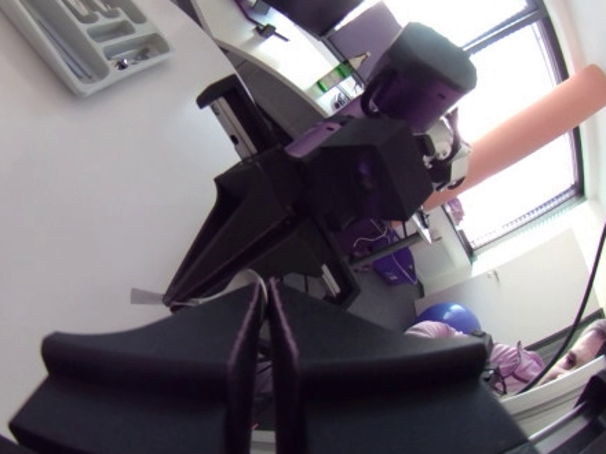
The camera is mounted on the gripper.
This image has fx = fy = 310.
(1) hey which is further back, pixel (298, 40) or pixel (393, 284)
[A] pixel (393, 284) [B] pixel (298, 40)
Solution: [A]
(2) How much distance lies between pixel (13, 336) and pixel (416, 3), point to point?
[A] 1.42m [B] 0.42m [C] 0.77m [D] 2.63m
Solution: [D]
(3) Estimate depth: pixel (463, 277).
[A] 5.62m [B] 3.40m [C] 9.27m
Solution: [B]
